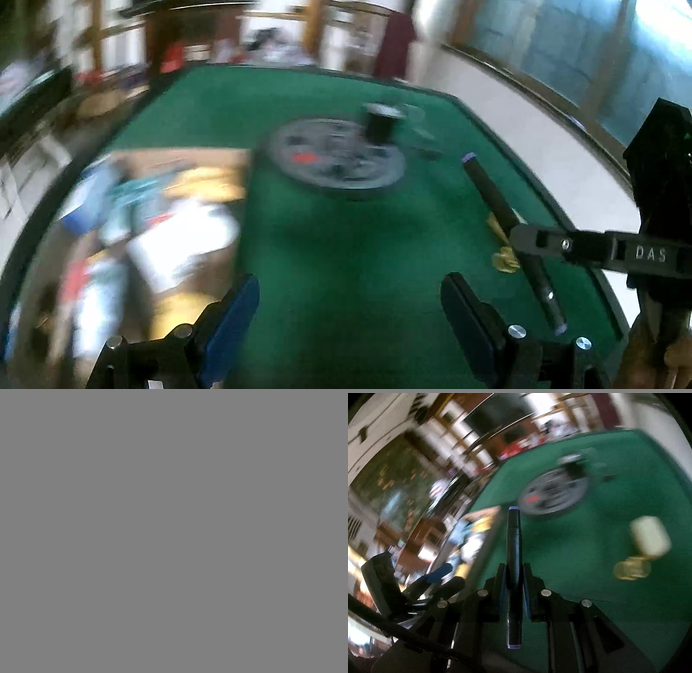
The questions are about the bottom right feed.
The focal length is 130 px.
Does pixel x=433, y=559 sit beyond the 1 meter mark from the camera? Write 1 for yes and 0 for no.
1
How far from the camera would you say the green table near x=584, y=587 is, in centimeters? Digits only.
16.2
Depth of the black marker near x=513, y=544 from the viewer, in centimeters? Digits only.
12.5
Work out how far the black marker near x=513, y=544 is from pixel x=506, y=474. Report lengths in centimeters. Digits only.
53.8
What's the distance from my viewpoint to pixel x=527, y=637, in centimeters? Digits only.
16.3
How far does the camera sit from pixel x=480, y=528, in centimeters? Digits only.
33.8
